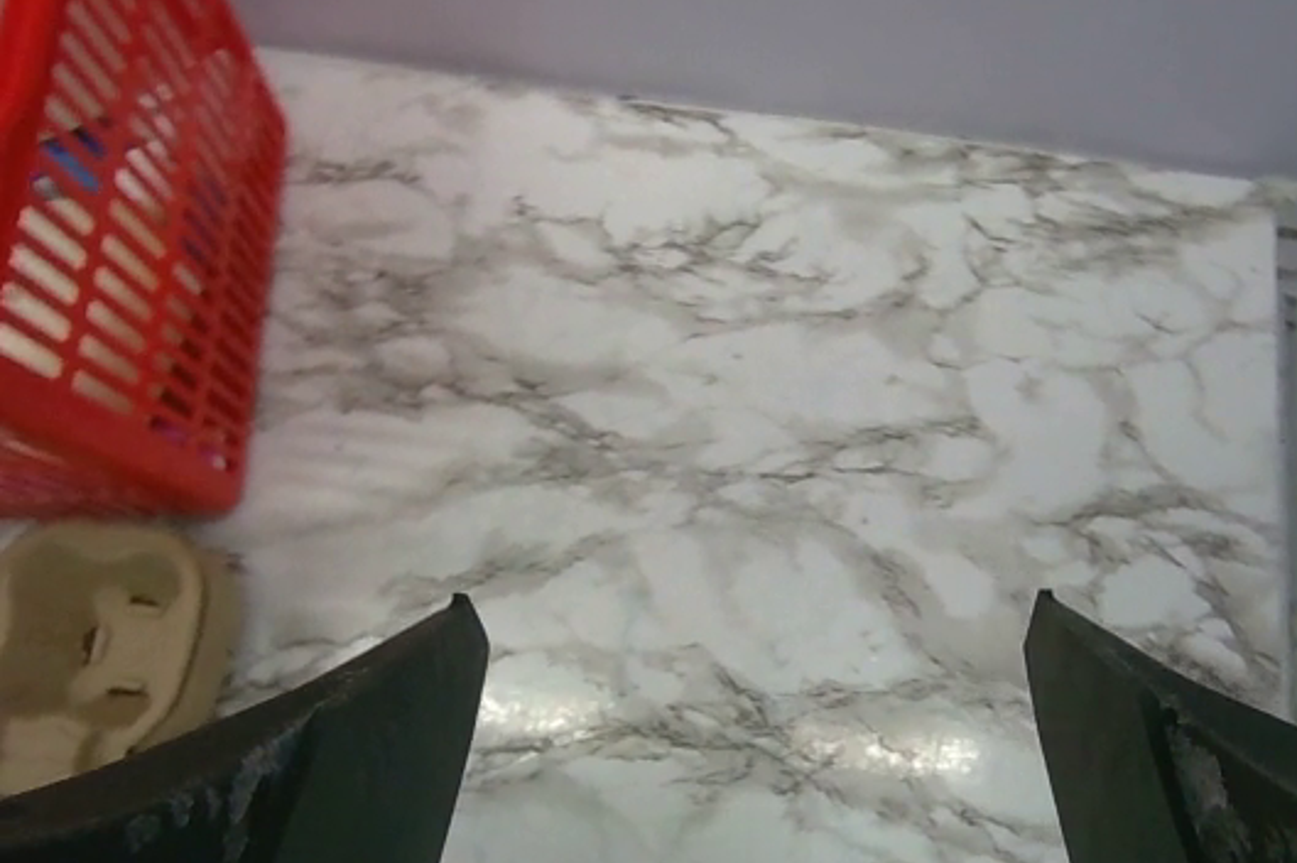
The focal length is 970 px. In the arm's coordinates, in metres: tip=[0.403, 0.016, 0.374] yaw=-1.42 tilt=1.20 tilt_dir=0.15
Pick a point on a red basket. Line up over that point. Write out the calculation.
Red basket: at (138, 109)
Spot straight below the gripper: (777, 769)
Offset right in the image ≈ -0.277 m
Offset up in the image ≈ 0.269 m
Image right, in the arm's axes = (cos(yaw), sin(yaw)) = (cos(-1.42), sin(-1.42)) = (0.150, -0.989)
Image up, in the arm's axes = (-sin(yaw), cos(yaw)) = (0.989, 0.150)
Move = offset right × image right + offset up × image up = -0.277 × (0.150, -0.989) + 0.269 × (0.989, 0.150) = (0.224, 0.314) m
Goal = tip + move = (0.403, 0.016) + (0.224, 0.314) = (0.627, 0.330) m
Distance to move = √(0.224² + 0.314²) = 0.386 m
Lined up to begin with (within 0.02 m)? 0.386 ≥ 0.02, so no
